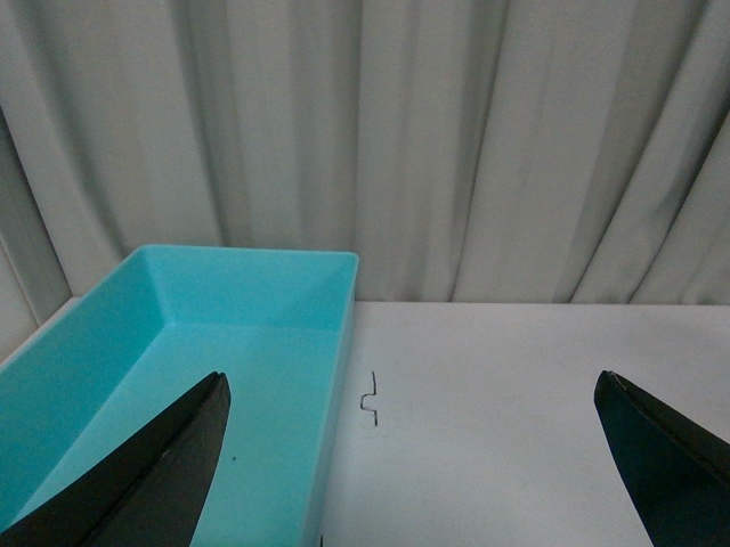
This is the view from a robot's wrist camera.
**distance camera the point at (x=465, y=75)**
about 0.435 m

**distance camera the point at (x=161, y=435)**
about 0.077 m

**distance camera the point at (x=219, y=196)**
about 0.520 m

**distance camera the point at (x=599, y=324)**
about 0.555 m

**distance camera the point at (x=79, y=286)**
about 0.584 m

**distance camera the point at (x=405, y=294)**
about 0.585 m

